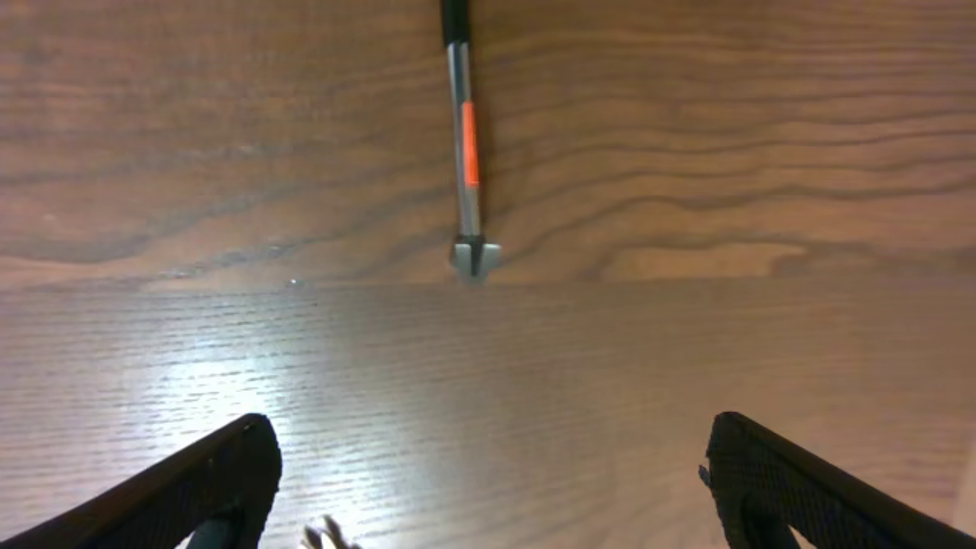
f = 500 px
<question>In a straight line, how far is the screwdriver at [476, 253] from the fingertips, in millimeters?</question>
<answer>151 mm.</answer>
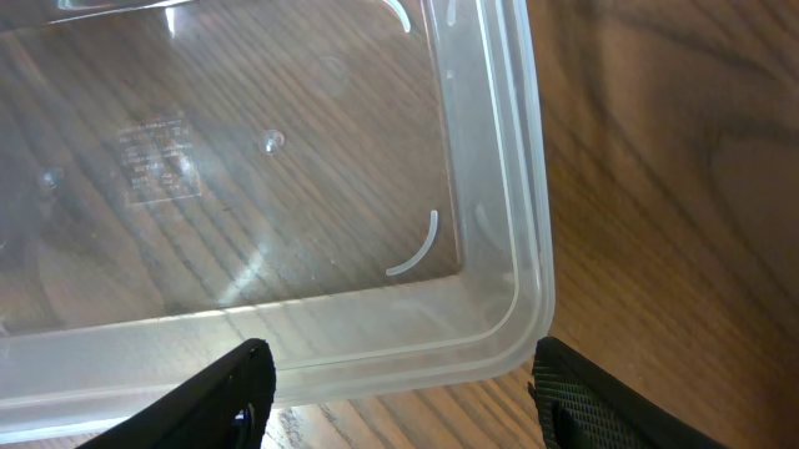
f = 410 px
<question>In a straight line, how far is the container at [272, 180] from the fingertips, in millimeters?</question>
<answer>137 mm.</answer>
